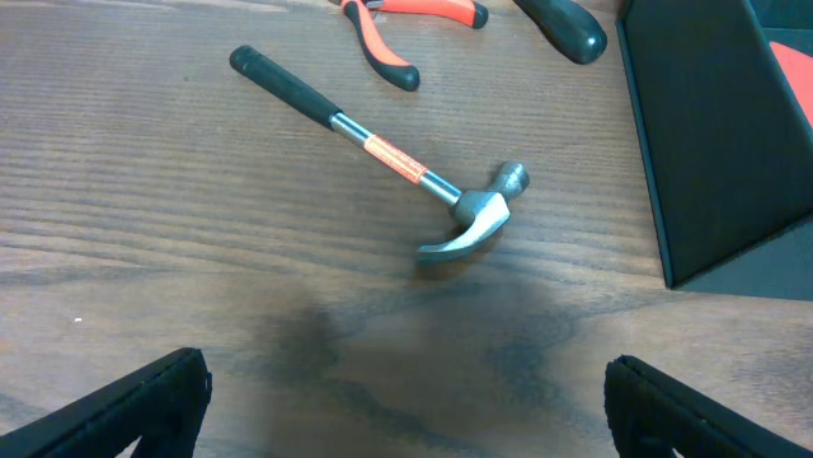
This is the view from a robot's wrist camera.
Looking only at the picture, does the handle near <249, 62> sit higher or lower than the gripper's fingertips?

Higher.

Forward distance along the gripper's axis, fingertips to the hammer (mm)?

97 mm.

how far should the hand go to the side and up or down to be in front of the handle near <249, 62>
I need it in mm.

91 mm left, 55 mm up.

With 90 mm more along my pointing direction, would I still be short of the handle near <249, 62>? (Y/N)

Y.

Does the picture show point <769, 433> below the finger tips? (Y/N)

Y.

